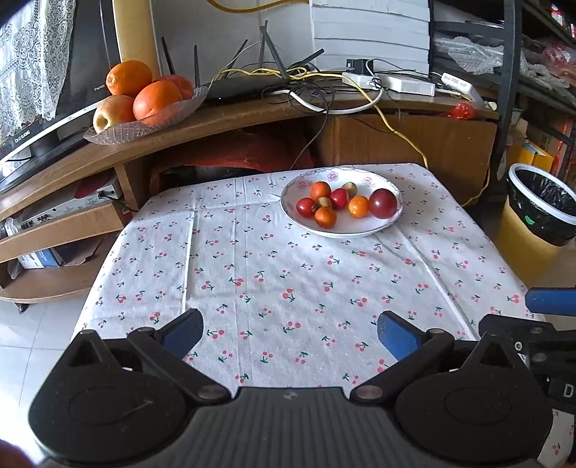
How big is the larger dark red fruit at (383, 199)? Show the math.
True size ≈ 4.2 cm
Opposite edges: (383, 188), (383, 219)
Size in pixels = 219 - 188 = 31 px
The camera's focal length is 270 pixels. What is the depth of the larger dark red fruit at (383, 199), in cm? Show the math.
Distance = focal length × true size / size in pixels = 270 × 4.2 / 31 = 36.6 cm
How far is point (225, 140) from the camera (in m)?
0.518
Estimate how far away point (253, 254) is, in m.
0.353
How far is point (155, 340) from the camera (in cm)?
8.9
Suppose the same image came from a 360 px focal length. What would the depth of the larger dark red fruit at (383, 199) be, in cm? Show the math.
Distance = focal length × true size / size in pixels = 360 × 4.2 / 31 = 48.8 cm
